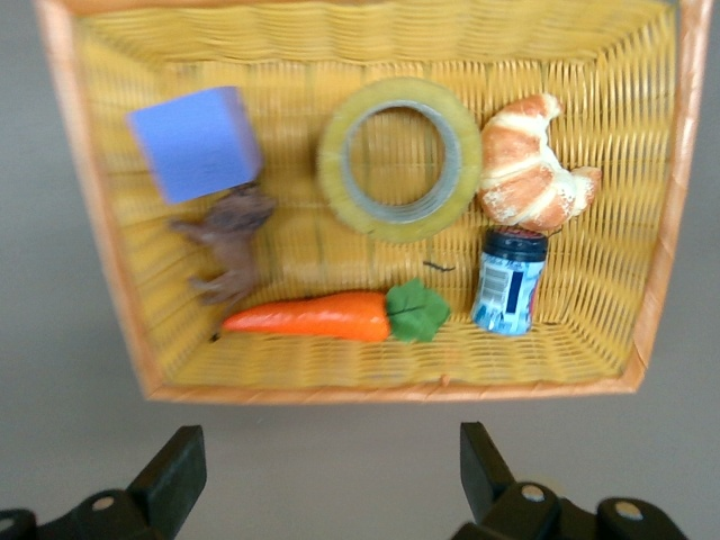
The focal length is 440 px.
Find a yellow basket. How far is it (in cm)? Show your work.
Position in the image: (124, 55)
Edges: (87, 201), (683, 201)
Apparent span = 683 − 87 = 596 px
Actual span ≈ 39.7 cm
Distance = focal length × actual span ÷ apparent span = 440 × 39.7 ÷ 596 = 29.3 cm
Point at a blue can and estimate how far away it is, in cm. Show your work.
Position in the image: (513, 255)
Edges: (498, 332), (519, 228)
Apparent span = √((519 − 498)² + (332 − 228)²) = 106 px
Actual span ≈ 8.1 cm
Distance = focal length × actual span ÷ apparent span = 440 × 8.1 ÷ 106 = 33.6 cm
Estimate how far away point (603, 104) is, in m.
0.314
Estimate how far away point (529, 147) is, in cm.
29.8
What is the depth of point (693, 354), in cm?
39.5
